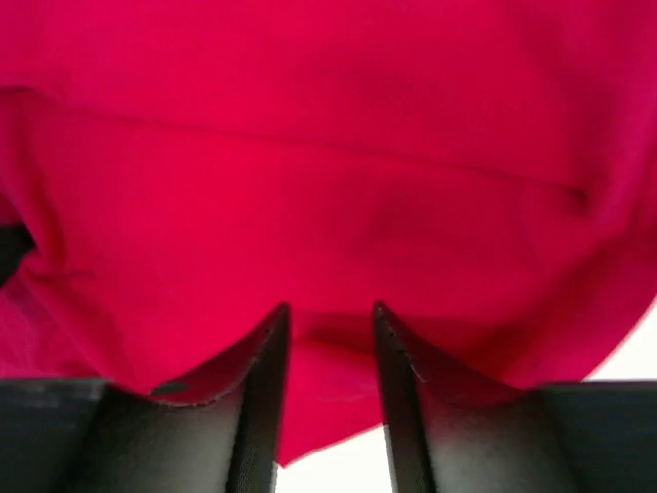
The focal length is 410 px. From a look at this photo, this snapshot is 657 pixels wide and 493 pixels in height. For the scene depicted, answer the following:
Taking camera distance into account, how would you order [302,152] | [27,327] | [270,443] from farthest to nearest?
[27,327], [302,152], [270,443]

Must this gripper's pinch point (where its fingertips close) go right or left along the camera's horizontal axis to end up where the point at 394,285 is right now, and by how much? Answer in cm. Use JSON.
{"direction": "right", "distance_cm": 2.9}

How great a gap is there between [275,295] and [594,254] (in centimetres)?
15.0

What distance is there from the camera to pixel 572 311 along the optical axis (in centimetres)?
17.4

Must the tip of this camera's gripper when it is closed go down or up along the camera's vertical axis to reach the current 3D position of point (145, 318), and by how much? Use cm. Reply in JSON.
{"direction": "down", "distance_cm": 2.3}

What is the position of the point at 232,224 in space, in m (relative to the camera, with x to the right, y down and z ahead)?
(-0.054, -0.015, 0.208)

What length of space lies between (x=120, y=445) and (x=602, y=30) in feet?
0.570

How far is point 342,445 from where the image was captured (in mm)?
251

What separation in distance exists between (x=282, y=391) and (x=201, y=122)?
0.436 ft

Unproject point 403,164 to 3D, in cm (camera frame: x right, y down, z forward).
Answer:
(2.8, -3.7, 17.1)

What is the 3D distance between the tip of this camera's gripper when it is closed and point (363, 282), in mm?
52

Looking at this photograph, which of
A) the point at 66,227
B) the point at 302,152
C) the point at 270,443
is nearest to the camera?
the point at 270,443

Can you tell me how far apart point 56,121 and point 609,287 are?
0.924 feet

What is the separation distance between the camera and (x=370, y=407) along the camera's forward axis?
0.228 m

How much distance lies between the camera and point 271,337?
4.19 inches

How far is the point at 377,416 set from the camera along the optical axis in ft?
0.750

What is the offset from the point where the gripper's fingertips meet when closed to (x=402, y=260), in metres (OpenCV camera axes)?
(0.032, -0.014, 0.039)

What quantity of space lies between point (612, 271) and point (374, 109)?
0.118m

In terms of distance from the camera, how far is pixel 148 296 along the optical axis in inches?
9.68

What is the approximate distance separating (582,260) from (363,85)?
0.115 metres

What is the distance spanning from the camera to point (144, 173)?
21.1 cm

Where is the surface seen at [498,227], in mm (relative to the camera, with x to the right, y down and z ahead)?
(68, -11, 170)

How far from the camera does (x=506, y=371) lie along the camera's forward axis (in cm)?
18.9

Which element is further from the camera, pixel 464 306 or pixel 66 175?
pixel 66 175

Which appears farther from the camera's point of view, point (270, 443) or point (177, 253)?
point (177, 253)

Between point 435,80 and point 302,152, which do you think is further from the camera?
point 302,152

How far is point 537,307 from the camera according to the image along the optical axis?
179 mm
